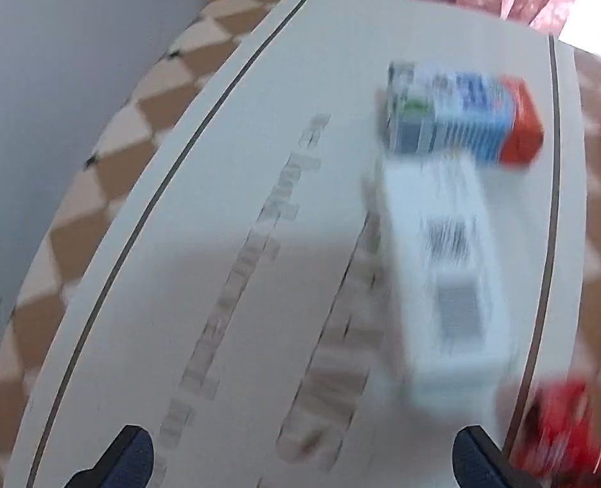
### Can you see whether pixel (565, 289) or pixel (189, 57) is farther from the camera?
pixel (189, 57)

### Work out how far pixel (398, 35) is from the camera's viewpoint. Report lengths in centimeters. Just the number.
27.3

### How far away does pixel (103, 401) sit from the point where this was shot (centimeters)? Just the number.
17.0

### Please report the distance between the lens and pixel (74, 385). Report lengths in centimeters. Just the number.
17.6

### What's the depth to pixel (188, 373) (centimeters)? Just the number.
17.2

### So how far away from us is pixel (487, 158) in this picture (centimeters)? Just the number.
20.3

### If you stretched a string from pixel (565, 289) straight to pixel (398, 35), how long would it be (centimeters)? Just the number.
22.1

